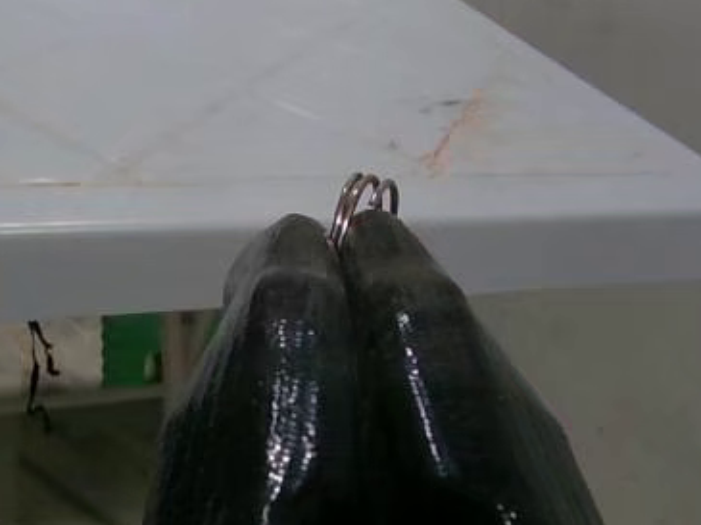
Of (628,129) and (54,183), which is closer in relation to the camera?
(54,183)

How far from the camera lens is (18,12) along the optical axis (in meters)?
0.448

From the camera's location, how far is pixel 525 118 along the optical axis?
1.395 ft

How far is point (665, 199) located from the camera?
365mm

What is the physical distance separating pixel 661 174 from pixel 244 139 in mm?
199

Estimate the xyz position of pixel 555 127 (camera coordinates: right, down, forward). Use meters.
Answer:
(0.107, -0.071, 0.420)

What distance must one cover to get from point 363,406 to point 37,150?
27.4 centimetres

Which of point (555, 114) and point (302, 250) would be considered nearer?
point (302, 250)

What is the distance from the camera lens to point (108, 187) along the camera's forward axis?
0.950ft

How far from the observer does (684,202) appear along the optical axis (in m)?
0.368

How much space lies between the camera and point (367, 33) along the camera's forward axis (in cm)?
51.6

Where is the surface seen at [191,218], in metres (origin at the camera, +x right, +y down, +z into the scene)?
(-0.059, -0.016, 0.284)

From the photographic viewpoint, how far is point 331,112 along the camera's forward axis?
15.26 inches

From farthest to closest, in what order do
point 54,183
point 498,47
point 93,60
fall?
point 498,47
point 93,60
point 54,183

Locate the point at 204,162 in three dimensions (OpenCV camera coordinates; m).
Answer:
(-0.061, -0.042, 0.320)

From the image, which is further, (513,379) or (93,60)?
(93,60)

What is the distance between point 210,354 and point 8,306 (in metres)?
0.235

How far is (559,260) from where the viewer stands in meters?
0.357

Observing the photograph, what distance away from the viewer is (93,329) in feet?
4.181

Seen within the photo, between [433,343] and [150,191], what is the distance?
0.790ft

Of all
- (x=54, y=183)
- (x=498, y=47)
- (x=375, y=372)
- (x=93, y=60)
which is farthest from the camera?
(x=498, y=47)

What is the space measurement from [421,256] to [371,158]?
0.268m

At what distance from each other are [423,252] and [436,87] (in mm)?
372
